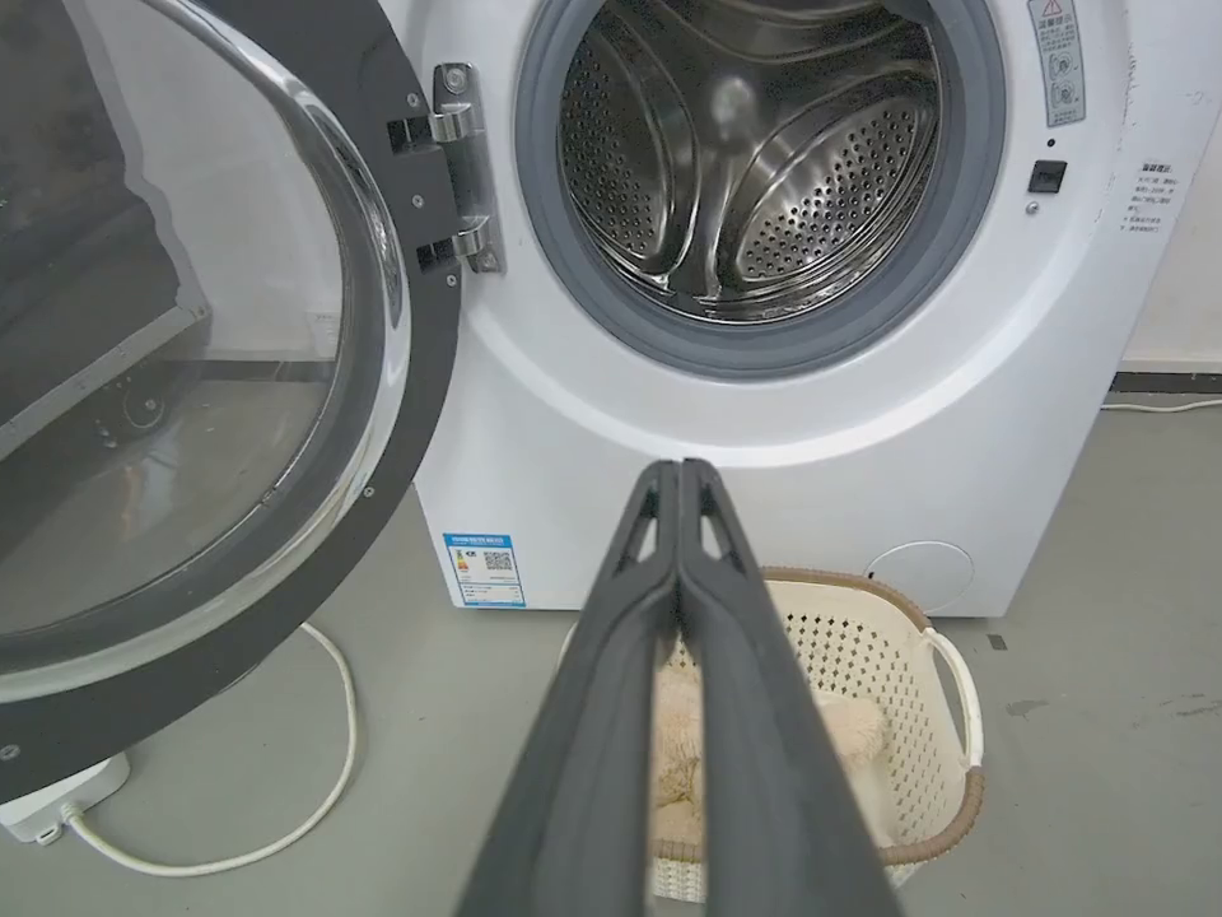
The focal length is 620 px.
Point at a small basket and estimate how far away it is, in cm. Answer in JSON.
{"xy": [868, 645], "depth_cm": 57.7}
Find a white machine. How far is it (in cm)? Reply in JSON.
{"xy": [890, 437], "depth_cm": 54.0}
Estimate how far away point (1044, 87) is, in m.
0.402
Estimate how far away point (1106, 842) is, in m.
0.521
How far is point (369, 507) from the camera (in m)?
0.420
